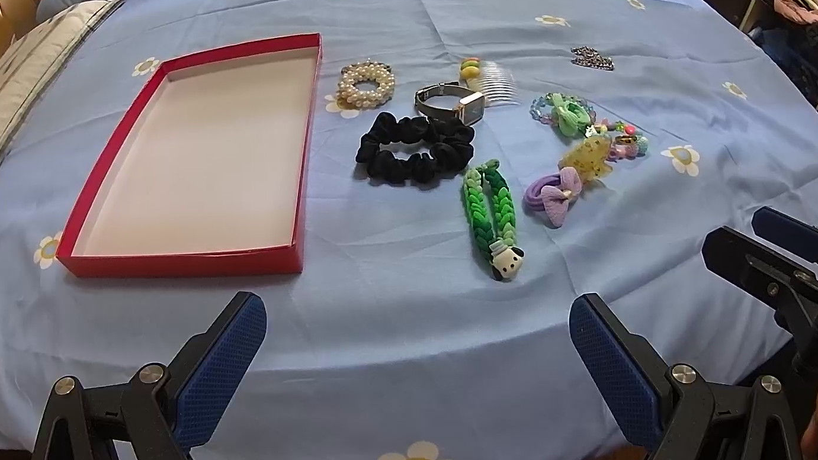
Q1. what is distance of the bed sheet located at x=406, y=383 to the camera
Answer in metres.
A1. Around 0.178 metres

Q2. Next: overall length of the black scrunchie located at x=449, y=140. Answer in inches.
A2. Around 3.3 inches

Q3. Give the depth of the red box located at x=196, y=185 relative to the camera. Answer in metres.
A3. Around 0.264 metres

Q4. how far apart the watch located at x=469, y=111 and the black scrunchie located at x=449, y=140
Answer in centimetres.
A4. Around 4.9 centimetres

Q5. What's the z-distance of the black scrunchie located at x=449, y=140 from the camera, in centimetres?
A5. Around 28.3 centimetres

